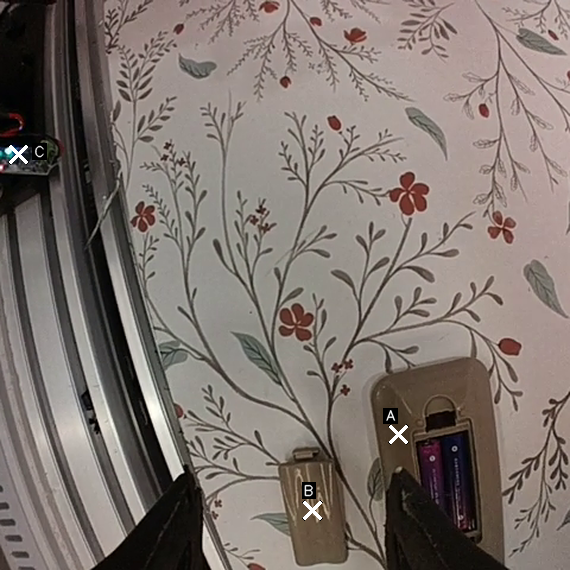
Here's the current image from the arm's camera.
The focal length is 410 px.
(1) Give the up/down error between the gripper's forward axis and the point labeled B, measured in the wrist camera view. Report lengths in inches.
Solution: down by 2.6 inches
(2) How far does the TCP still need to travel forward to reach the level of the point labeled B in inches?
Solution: 1.4 inches
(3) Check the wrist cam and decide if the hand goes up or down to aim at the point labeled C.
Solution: up
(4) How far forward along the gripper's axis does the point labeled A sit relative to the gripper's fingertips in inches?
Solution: 1.7 inches
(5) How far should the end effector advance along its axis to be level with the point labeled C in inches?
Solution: 5.7 inches
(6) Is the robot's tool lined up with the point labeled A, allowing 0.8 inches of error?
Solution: no
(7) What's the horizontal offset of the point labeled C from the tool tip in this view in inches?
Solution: left by 6.2 inches
